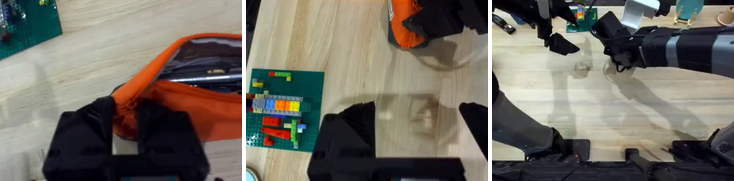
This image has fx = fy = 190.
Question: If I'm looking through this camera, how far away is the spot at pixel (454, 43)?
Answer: 346 millimeters

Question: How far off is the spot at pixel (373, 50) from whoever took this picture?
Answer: 371 millimeters

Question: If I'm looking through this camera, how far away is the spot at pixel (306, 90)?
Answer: 382 millimeters

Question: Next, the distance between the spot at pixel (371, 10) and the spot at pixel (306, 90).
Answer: 211 millimeters

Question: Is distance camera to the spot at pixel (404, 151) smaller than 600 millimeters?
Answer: yes

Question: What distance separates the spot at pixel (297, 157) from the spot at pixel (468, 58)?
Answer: 382 millimeters

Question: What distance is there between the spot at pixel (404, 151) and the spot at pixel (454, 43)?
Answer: 224 millimeters

